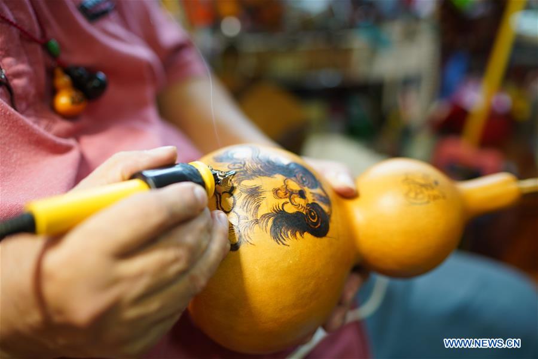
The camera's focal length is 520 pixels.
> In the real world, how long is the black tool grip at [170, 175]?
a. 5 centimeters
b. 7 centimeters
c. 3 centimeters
a.
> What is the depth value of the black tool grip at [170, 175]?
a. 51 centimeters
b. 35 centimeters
b.
